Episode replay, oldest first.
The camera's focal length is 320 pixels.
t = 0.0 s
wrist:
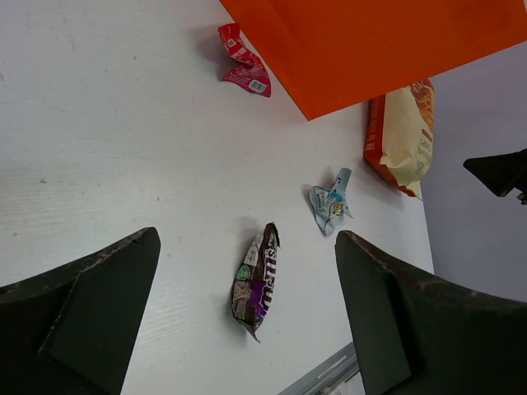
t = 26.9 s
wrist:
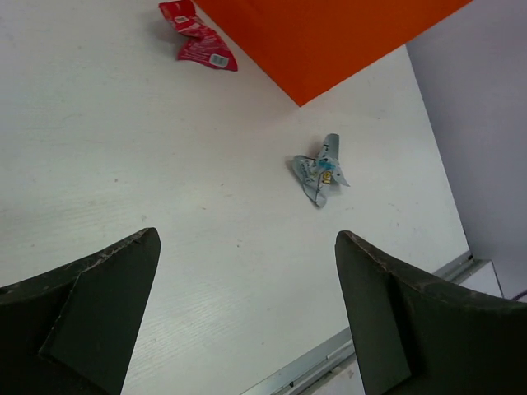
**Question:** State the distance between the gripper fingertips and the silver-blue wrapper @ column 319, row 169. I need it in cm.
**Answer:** 32.2

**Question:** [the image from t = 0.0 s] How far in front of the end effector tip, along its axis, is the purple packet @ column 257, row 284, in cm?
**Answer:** 7.0

